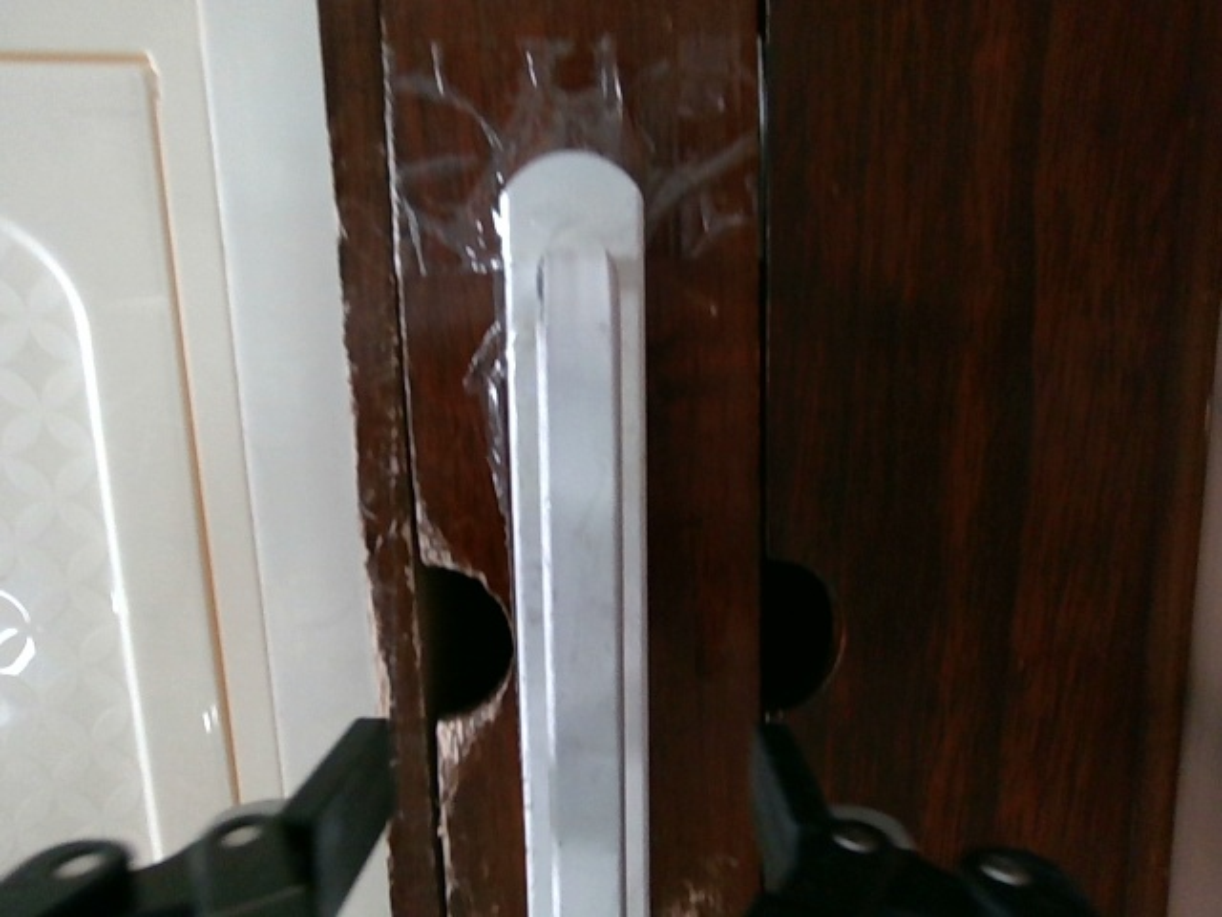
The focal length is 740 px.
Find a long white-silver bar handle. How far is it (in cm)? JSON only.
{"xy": [573, 535], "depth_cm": 15.8}
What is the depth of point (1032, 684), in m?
0.190
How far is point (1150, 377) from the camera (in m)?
0.180
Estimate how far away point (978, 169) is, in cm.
17.0
